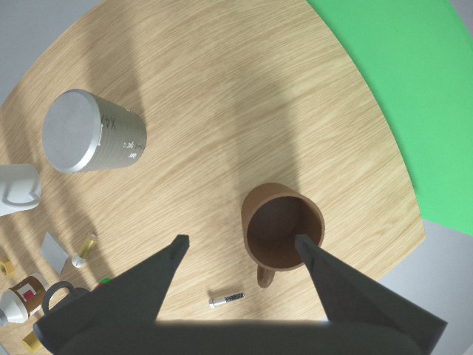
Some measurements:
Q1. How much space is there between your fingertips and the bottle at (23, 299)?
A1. 38.9 centimeters

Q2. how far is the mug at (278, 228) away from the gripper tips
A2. 13.2 centimeters

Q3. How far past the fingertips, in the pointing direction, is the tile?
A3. 10.7 centimeters

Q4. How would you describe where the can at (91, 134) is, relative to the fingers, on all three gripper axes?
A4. left: 11.8 centimeters / up: 7.5 centimeters / forward: 1.1 centimeters

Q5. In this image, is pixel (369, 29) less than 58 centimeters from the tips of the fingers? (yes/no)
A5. yes

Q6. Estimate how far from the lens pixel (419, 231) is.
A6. 27.1 centimeters

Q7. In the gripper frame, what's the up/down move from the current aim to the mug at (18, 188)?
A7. up: 1.9 centimeters

